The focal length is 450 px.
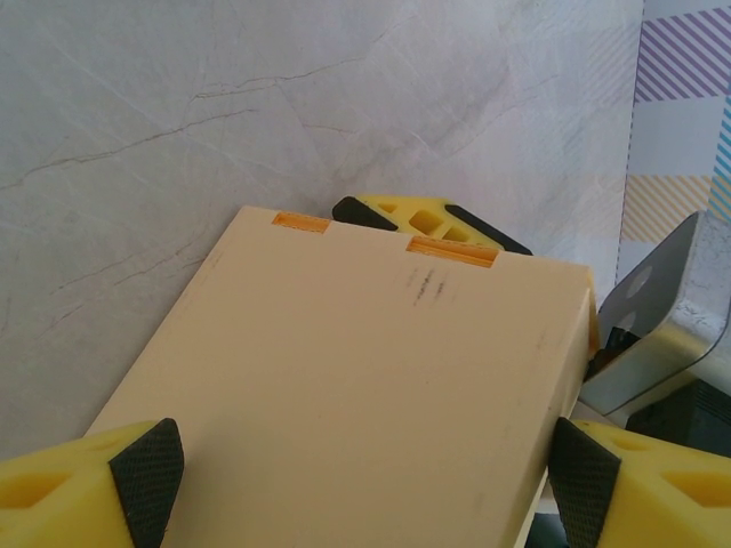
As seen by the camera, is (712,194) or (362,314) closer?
(362,314)

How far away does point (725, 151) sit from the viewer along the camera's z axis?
19.74 inches

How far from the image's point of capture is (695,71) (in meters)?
0.497

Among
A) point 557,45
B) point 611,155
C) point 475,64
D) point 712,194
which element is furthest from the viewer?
point 712,194

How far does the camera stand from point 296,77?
149 mm

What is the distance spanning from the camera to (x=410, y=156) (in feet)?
0.665

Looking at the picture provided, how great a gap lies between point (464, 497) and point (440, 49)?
0.632 ft

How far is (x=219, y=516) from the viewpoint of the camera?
3.59 inches

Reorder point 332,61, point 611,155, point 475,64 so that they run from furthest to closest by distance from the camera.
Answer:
point 611,155 > point 475,64 > point 332,61

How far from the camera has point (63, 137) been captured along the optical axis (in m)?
0.103

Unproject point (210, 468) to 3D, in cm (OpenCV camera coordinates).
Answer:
(-3.2, 4.2, 9.7)

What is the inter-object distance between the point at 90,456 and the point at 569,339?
0.285ft

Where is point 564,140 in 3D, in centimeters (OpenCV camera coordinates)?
(16.0, -10.5, 34.7)

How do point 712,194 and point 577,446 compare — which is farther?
point 712,194

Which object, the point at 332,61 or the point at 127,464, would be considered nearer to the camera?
the point at 127,464

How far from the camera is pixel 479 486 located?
0.256 ft

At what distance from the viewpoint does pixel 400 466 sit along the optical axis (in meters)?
0.084

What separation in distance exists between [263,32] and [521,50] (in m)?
0.192

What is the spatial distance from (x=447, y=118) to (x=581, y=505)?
0.183m

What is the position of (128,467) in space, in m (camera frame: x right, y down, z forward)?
(-0.039, 0.032, 0.074)

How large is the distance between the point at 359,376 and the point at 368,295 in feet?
0.065

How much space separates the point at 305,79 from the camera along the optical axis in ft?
0.498

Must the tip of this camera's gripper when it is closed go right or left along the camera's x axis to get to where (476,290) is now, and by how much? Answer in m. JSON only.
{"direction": "right", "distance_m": 0.025}

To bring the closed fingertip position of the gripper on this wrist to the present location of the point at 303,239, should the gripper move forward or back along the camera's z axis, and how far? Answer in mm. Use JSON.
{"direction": "forward", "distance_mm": 29}

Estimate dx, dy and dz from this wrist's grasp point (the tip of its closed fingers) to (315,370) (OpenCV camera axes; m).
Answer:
(-0.010, -0.014, 0.008)

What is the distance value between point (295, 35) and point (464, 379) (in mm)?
122

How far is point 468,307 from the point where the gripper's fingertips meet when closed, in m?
0.036
